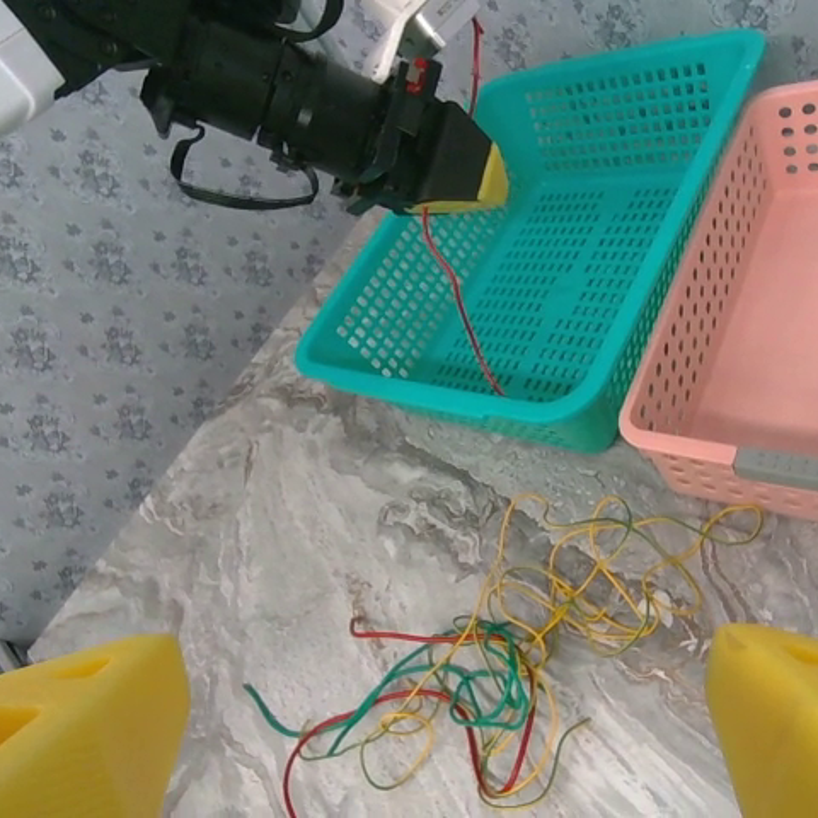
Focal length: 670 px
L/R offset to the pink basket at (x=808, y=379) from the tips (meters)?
right 0.230 meters

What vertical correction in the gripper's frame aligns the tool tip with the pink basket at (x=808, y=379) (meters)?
down 0.086 meters

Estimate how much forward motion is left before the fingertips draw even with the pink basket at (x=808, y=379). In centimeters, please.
30.9 centimeters

